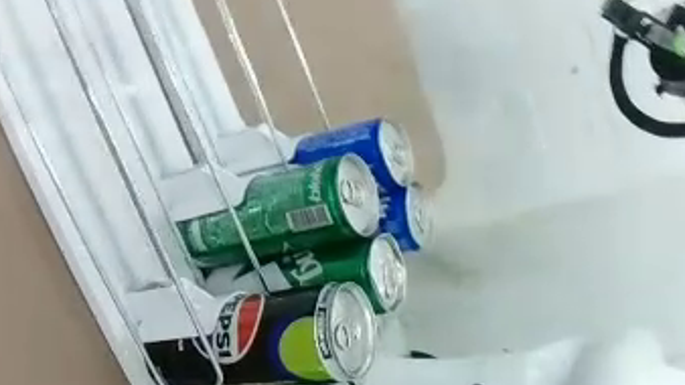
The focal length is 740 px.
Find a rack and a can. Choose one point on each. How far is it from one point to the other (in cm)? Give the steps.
Rack: pixel (130, 138), depth ≈ 47.1 cm
Can: pixel (377, 140), depth ≈ 48.7 cm
Difference in the image plane ≈ 16.3 cm
Depth difference = 48.7 - 47.1 = 1.6 cm
Total distance = sqrt(difference in the image plane^2 + depth difference^2) = sqrt(16.3^2 + 1.6^2) = 16.4 cm
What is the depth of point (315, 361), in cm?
38.0
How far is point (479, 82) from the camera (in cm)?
181.7
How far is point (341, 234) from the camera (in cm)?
43.7
